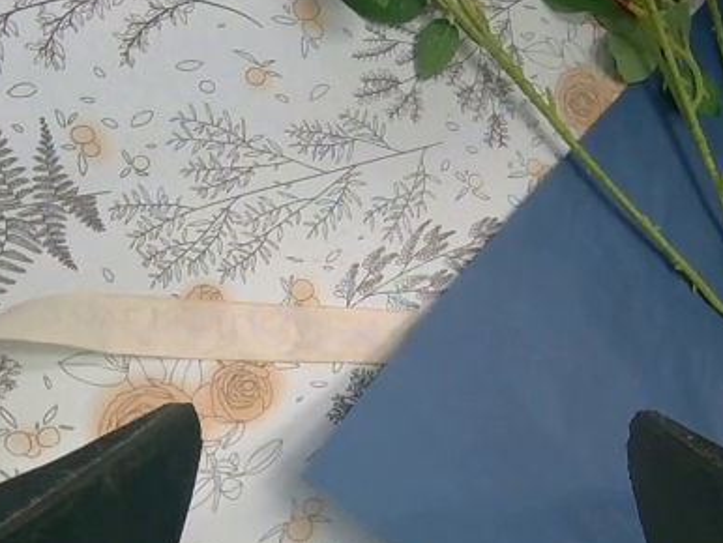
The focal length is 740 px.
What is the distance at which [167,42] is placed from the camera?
1.079ft

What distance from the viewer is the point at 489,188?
37.5 centimetres

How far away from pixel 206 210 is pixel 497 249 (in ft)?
0.47

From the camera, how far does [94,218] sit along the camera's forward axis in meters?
0.31

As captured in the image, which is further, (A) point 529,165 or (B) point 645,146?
(B) point 645,146

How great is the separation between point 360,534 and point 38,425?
0.473 feet

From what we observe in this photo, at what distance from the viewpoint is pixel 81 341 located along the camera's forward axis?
298mm

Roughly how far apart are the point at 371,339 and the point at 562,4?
212 millimetres

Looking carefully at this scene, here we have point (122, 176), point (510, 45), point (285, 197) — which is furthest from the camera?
point (510, 45)

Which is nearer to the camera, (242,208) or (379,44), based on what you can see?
(242,208)

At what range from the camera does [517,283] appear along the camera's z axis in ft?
1.22

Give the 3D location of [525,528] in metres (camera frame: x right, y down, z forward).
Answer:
(0.077, 0.121, 0.331)

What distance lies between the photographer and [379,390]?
328 mm

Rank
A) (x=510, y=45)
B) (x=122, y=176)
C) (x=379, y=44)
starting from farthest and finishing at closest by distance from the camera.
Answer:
(x=510, y=45) > (x=379, y=44) > (x=122, y=176)

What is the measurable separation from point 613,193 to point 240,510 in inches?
9.90

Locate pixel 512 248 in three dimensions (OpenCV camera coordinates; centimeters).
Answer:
(7.7, -1.2, 37.4)

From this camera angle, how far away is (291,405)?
32.6 cm

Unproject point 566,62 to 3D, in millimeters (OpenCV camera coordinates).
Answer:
(112, -113, 401)

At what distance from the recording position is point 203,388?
1.032 ft

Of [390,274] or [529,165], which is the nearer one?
[390,274]

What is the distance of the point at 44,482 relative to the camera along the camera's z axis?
10.0cm

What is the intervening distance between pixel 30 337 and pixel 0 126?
8.4 centimetres
